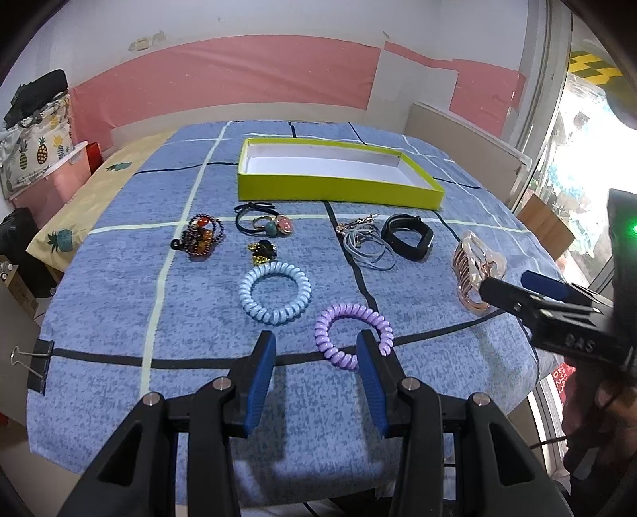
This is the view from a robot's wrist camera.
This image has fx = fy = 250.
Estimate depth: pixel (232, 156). 357 mm.
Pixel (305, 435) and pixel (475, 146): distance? 1271 mm.
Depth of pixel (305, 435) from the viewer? 112 mm.
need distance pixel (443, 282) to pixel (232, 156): 362 mm.
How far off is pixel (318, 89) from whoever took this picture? 1170 mm.
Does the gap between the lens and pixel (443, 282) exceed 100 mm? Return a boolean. True
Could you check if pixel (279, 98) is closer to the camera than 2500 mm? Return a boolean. True
